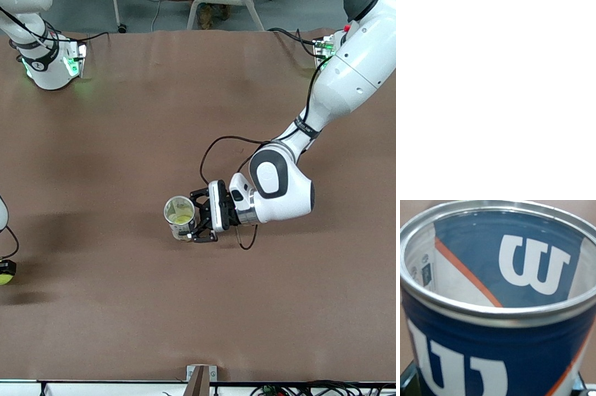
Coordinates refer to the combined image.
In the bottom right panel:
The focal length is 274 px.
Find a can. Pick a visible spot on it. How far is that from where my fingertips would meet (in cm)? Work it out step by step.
Where the fingertips would meet: at (494, 374), depth ~ 16.4 cm
Can: at (502, 332), depth ~ 7.9 cm
Forward = object depth - fingertip depth = 7.9 - 16.4 = -8.5 cm
Right of the fingertips ~ 0.8 cm
Down from the fingertips ~ -4.5 cm
Straight-line distance = sqrt(forward**2 + right**2 + down**2) = sqrt((-8.5)**2 + 0.8**2 + (-4.5)**2) = 9.7 cm
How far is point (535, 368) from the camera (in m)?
0.088
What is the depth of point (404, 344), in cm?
30.1
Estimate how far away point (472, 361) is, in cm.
8.7
